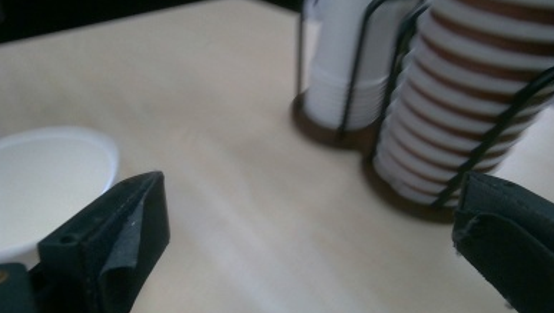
I'd like the distance from the camera to the surface at x=161, y=292. Give it in inches. Leave out the unit.
=> 7.1
Tell me the distance between the camera and the surface at x=488, y=197. Give it in inches. Leave out the unit.
=> 3.0
Looking at this photo, what's the depth of the surface at x=90, y=77, in inches? Leave out the unit.
=> 14.3
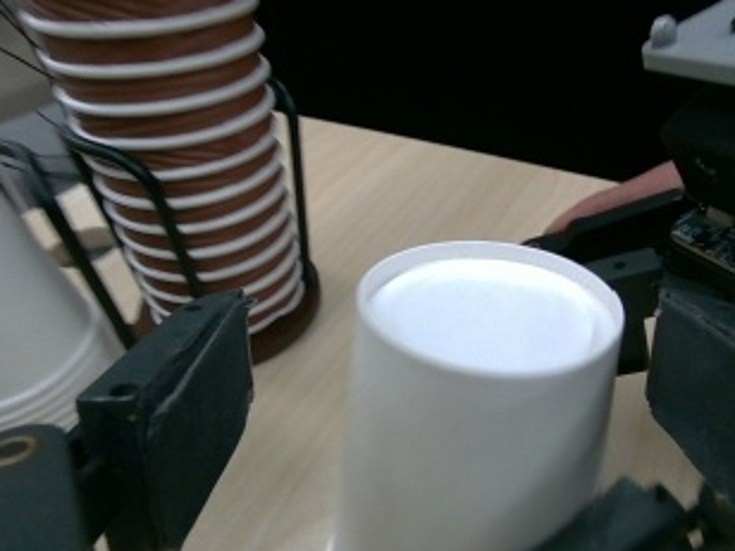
I'd like the distance from the camera to the surface at x=127, y=199. Give it in inches. Leave out the unit.
=> 9.2
Tell me the distance between the camera and the surface at x=557, y=323. Give it in inches. Leave out the unit.
=> 3.4
Looking at this photo, what's the depth of the surface at x=79, y=387, in inches? Leave out the unit.
=> 8.9
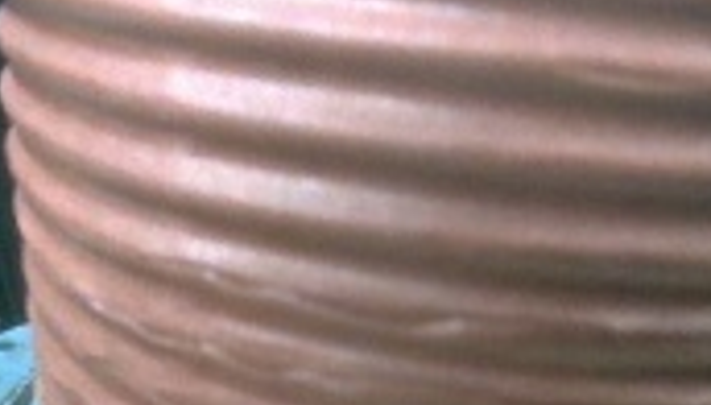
I'd like the distance from the camera to the surface at x=452, y=262. Give it in inches. Leave out the unit.
=> 1.9
Tell me the distance between the camera and the surface at x=291, y=312. Give it in inches. Leave out the unit.
=> 2.0
Looking at this photo, what's the depth of the surface at x=671, y=43, in inches? Leave out the unit.
=> 1.9
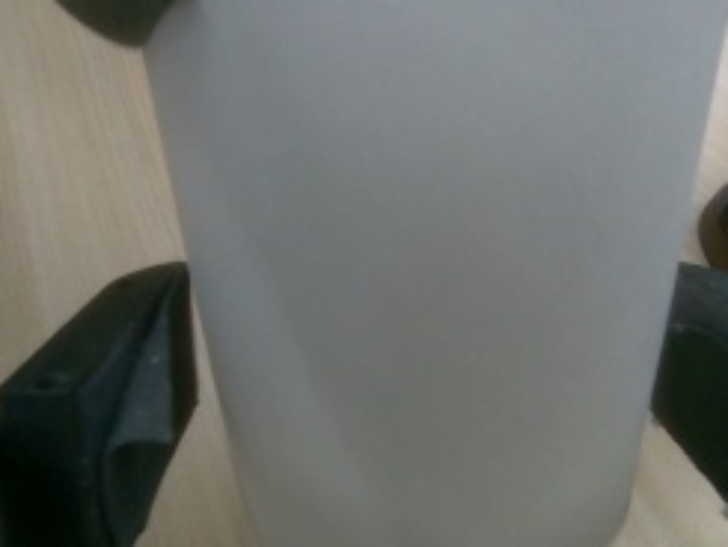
I'd like the distance from the camera to the surface at x=387, y=346. Give it in inches. Leave out the unit.
=> 2.4
Tell me the distance between the camera and the surface at x=34, y=66. Give it in inches. Leave out the unit.
=> 8.9
Looking at this photo, what's the depth of the surface at x=717, y=129, in inches? Leave out the unit.
=> 13.1
